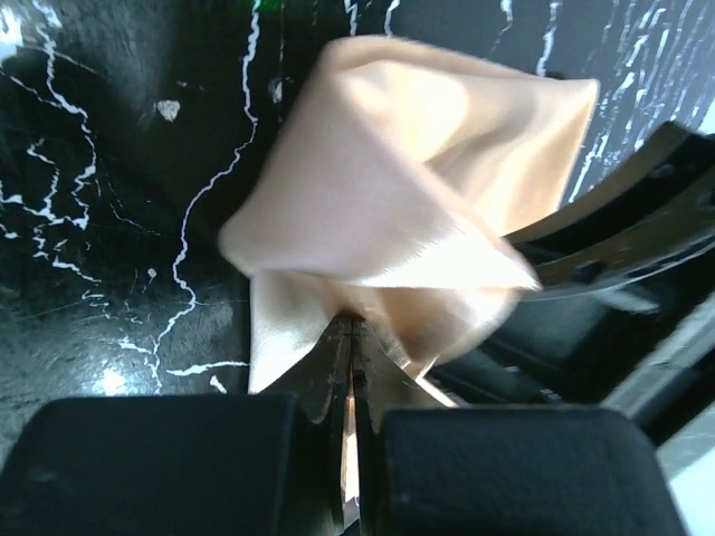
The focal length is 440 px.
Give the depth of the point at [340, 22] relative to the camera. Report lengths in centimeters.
11.0 cm.
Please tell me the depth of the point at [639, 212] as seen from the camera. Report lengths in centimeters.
13.3 cm.
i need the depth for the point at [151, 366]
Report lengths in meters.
0.121 m.
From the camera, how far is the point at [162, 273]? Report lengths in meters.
0.110 m.
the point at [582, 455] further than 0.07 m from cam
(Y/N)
N.
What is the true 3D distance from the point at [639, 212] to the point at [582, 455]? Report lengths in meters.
0.128 m.
